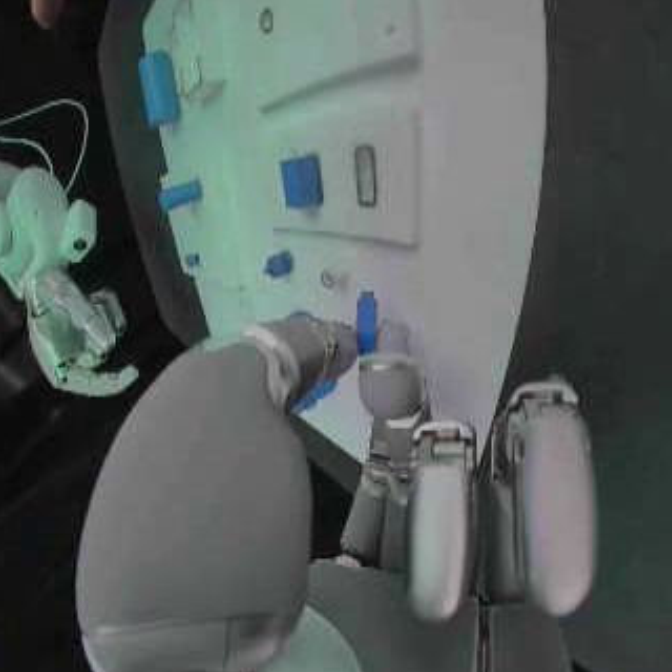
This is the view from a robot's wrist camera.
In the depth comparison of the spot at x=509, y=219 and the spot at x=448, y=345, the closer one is the spot at x=509, y=219.
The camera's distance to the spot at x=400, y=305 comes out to 6.3 inches.
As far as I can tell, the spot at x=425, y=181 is 4.8 inches from the camera.
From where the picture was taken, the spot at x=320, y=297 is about 8.1 inches away.
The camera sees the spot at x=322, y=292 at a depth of 8.0 inches.
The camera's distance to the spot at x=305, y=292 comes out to 8.5 inches.
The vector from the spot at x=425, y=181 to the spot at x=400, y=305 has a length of 2.3 inches.
